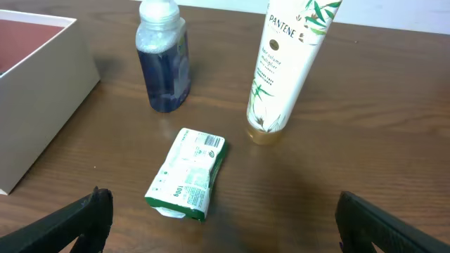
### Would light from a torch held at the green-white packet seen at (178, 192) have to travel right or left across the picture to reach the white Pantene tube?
right

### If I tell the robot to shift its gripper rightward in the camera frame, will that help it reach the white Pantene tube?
yes

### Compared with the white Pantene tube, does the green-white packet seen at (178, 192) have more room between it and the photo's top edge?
yes

